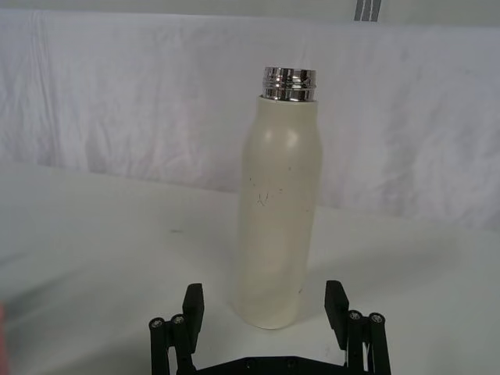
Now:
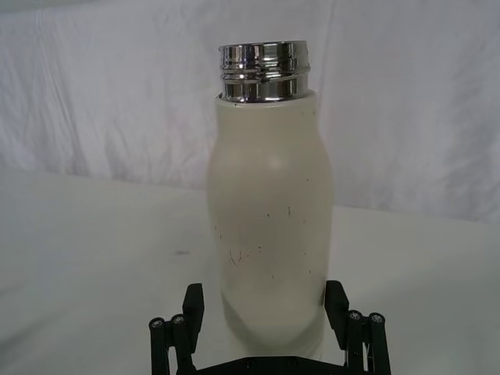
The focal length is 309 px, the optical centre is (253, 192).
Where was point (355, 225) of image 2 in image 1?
[314, 217]
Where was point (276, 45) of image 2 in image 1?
[300, 70]
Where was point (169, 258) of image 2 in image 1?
[162, 236]
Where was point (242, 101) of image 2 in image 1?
[276, 99]
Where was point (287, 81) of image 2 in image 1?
[304, 91]
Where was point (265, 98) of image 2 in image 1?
[290, 99]
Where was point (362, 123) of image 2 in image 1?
[321, 138]
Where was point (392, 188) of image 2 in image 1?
[342, 192]
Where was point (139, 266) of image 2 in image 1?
[137, 241]
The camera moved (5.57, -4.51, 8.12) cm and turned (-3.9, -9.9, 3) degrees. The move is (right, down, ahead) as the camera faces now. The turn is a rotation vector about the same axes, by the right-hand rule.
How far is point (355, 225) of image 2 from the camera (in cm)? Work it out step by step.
Match in image 1: (314, 217)
Lens distortion: small
Corrected for the turn = (314, 217) rotated by (3.9, 9.9, -3) degrees = (373, 192)
Shift in y = 192 − 225 = -33 px
Pixels from centre = 192 − 192 = 0 px
Depth = (focal length × move down − pixels from centre × move ahead) ÷ shift = (309 × (-4.51) − 0 × 8.12) ÷ (-33) = (-1393.59 − 0) ÷ (-33) = -1393.59 ÷ (-33) = 42.2 cm
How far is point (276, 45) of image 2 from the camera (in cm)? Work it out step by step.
Match in image 1: (300, 70)
Lens distortion: small
Corrected for the turn = (300, 70) rotated by (3.9, 9.9, -3) degrees = (351, 35)
Shift in x = 351 − 276 = 75 px
Pixels from centre = 351 − 253 = 98 px
Depth = (focal length × move right − pixels from centre × move ahead) ÷ shift = (309 × 5.57 − 98 × 8.12) ÷ 75 = (1721.13 − 795.76) ÷ 75 = 925.37 ÷ 75 = 12.3 cm
